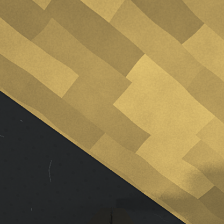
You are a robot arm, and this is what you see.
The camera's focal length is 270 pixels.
Camera distance of the spot at (83, 131), in cm? Answer in JSON. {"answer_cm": 15.2}
Checking: how far is the spot at (68, 83) from my camera right now, in cm? Answer in JSON. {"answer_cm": 14.3}
between the spot at (78, 201) and the spot at (20, 59) which is further from camera
Answer in JSON. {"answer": "spot at (78, 201)"}
What's the distance from my viewpoint to the spot at (28, 57), in cm? Answer in JSON. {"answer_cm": 14.0}
Guess how far the spot at (38, 167) is from the lens. In cm, please. Answer in JSON. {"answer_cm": 16.5}
Would you say the spot at (37, 152) lies more than 35 centimeters from where the camera is? Answer in JSON. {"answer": false}
The spot at (38, 167) to the spot at (28, 57), how far, in cm? Answer in JSON. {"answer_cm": 6.5}
What is the direct line distance between the spot at (20, 59) and the spot at (68, 83), in cm? Answer in JSON. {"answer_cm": 2.6}
